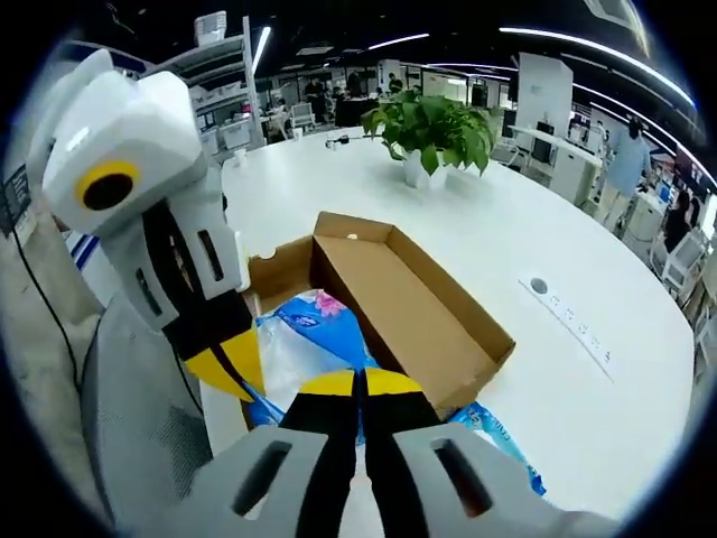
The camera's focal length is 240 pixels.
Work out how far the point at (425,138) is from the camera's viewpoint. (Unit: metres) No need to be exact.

0.51 metres

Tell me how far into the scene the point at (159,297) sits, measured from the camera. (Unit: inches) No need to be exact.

4 inches

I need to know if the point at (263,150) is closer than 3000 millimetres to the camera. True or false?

True

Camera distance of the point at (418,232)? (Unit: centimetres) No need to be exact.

50 centimetres

